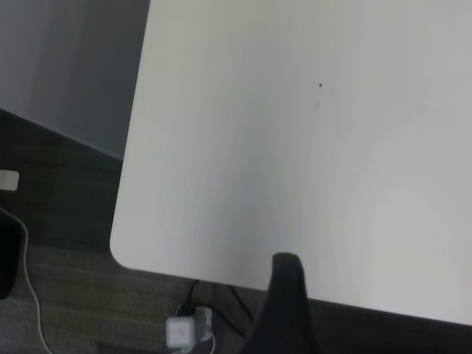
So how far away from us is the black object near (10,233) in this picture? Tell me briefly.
About 1457 millimeters from the camera.
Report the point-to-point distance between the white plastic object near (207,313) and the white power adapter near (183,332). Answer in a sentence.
I'd say 138 millimeters.
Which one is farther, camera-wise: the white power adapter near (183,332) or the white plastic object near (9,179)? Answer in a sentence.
I think the white plastic object.
